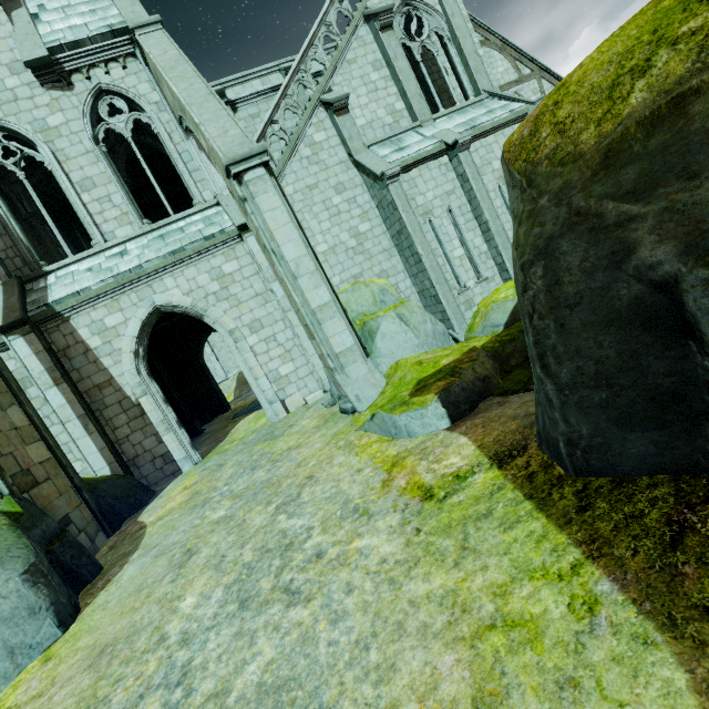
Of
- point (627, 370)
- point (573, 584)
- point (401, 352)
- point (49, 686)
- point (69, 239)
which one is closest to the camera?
point (573, 584)

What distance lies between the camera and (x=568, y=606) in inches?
80.2

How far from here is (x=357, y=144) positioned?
13.1 m

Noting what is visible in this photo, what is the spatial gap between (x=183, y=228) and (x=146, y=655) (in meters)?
10.7

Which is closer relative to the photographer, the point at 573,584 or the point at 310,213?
the point at 573,584

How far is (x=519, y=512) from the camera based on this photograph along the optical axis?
113 inches

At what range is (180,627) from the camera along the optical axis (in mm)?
3637

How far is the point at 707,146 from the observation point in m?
1.88

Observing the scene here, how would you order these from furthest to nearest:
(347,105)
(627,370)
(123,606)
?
(347,105) > (123,606) > (627,370)

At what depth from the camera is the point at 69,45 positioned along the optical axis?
33.8 ft

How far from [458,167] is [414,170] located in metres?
1.65

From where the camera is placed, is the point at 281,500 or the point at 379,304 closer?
the point at 281,500

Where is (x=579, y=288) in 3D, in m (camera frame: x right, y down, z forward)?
(1.64, -0.48, 2.58)

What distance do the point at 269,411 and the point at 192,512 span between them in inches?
188

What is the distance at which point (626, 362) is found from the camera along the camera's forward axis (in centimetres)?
252

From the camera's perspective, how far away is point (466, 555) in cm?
272

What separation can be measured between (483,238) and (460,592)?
537 inches

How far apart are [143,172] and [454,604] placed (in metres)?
20.7

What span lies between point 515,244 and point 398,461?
2996 mm

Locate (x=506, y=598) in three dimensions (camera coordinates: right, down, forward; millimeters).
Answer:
(969, 1554, 2256)

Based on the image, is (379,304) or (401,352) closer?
(401,352)

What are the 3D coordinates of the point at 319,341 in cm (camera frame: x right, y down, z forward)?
(-76, -28, 774)

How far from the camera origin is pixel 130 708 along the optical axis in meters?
2.94
